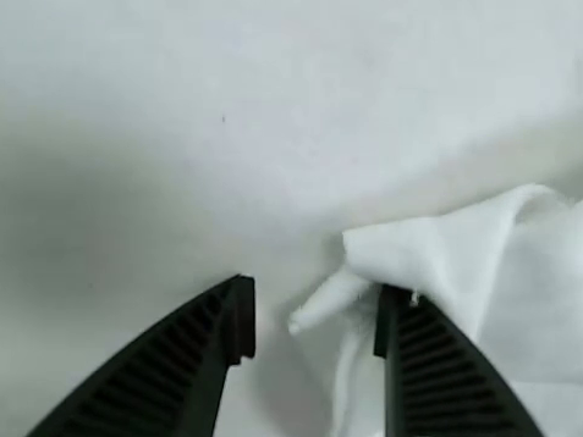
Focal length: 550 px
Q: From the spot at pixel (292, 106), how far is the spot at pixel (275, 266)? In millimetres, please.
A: 41 millimeters
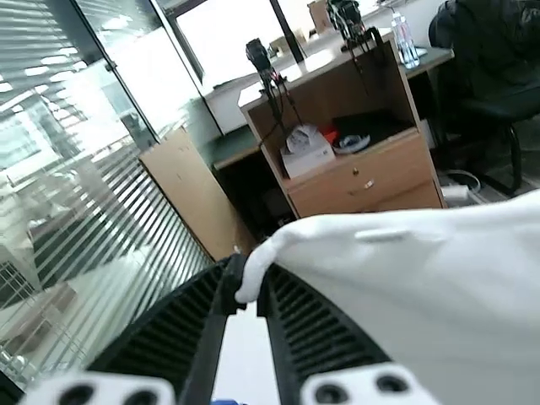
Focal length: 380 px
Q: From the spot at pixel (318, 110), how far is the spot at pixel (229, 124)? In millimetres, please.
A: 895 millimeters
